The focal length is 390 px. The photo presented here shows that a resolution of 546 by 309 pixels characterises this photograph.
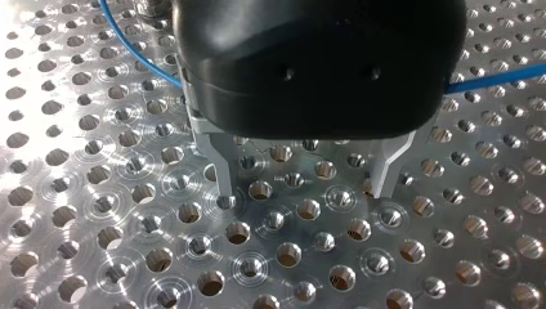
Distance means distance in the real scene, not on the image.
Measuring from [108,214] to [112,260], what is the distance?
0.019 metres

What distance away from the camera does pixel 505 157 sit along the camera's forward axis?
0.557 feet

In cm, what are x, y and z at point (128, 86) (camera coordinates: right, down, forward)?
(-6.9, -3.7, 18.2)

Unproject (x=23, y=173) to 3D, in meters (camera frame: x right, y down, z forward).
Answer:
(-0.100, 0.003, 0.154)

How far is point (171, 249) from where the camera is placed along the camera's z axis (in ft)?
0.457

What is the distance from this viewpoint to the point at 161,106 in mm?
178

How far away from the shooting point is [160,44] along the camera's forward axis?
0.200 meters

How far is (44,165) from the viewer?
6.16 inches

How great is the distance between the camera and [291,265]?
139 mm

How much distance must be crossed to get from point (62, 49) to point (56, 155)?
6.5 centimetres

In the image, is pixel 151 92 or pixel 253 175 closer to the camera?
pixel 253 175

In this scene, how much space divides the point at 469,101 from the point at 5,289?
208mm

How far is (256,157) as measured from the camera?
16.3cm

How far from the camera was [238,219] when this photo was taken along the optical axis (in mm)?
147

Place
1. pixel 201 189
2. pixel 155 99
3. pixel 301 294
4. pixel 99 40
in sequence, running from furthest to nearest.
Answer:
pixel 99 40 > pixel 155 99 > pixel 201 189 > pixel 301 294

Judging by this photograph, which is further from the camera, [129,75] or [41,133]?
[129,75]

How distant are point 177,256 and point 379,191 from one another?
3.12 inches

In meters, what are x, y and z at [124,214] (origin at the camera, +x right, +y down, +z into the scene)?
(-0.057, 0.018, 0.146)

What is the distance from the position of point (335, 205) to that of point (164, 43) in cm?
12.2

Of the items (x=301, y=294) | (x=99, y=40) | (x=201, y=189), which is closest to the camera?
(x=301, y=294)

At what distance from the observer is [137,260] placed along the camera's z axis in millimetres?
137

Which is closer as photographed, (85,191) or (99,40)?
(85,191)

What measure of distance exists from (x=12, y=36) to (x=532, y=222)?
25.3 centimetres
